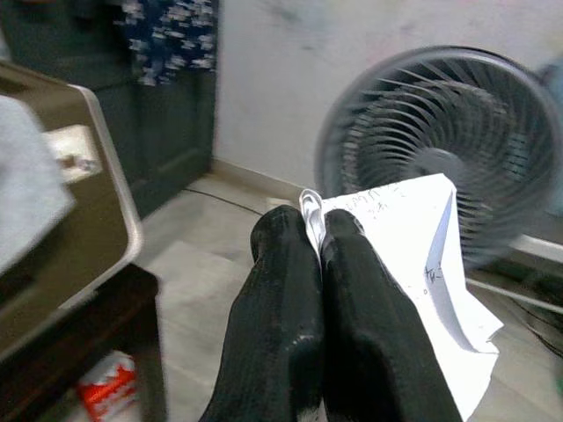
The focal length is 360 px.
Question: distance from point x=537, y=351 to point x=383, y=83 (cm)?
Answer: 106.3cm

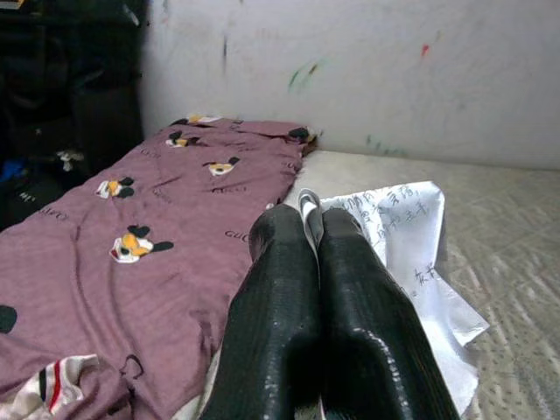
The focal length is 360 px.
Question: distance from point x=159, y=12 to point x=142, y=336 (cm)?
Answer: 122.6cm

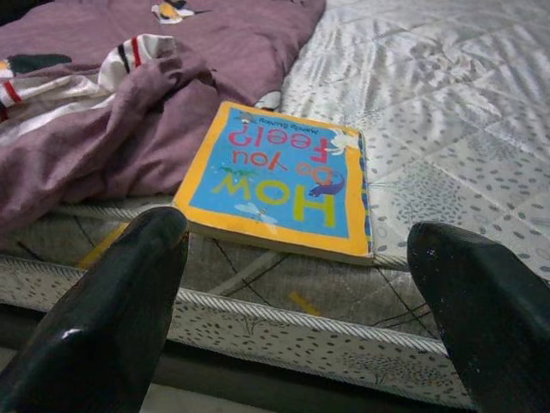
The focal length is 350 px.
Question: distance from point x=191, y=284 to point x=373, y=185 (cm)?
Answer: 20.1cm

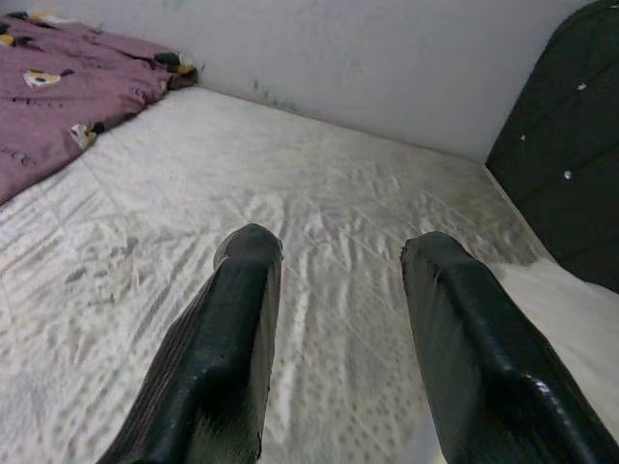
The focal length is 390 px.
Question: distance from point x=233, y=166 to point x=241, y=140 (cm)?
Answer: 15.4cm

